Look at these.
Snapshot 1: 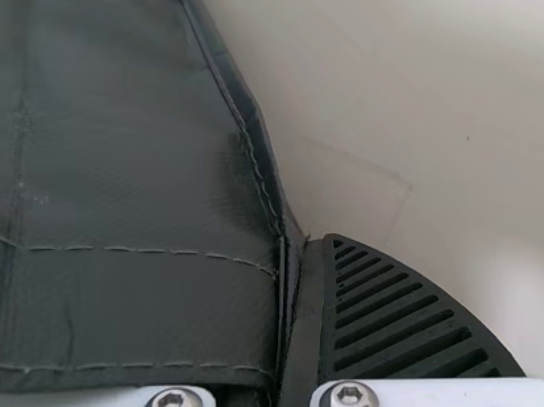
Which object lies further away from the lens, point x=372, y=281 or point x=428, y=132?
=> Comparing how far point x=372, y=281 and point x=428, y=132 are from the camera, the farther is point x=428, y=132.
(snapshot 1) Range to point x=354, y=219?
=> From the lens, point x=354, y=219 is about 185 millimetres away.
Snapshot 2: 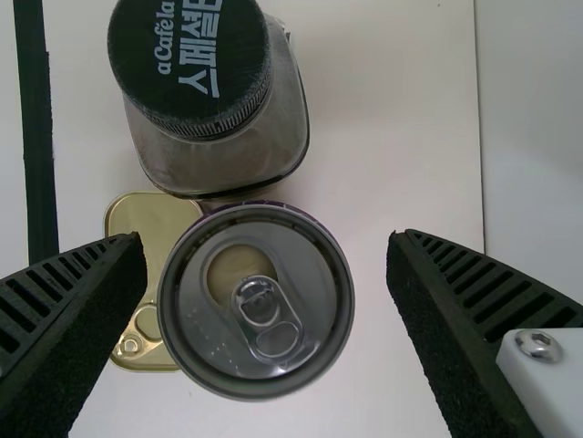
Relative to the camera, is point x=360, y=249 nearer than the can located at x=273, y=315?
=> nope
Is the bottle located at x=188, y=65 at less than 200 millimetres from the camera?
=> yep
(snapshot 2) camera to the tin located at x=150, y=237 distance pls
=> The camera is separated from the tin located at x=150, y=237 by 197 millimetres.
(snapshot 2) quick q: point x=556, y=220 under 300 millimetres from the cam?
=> yep
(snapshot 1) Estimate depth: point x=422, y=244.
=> Point x=422, y=244 lies at roughly 163 millimetres from the camera.
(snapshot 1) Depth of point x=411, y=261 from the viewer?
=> Relative to the camera, point x=411, y=261 sits at a depth of 165 millimetres.
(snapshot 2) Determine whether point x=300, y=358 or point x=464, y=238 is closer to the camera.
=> Looking at point x=300, y=358 and point x=464, y=238, the camera sits closer to point x=300, y=358.
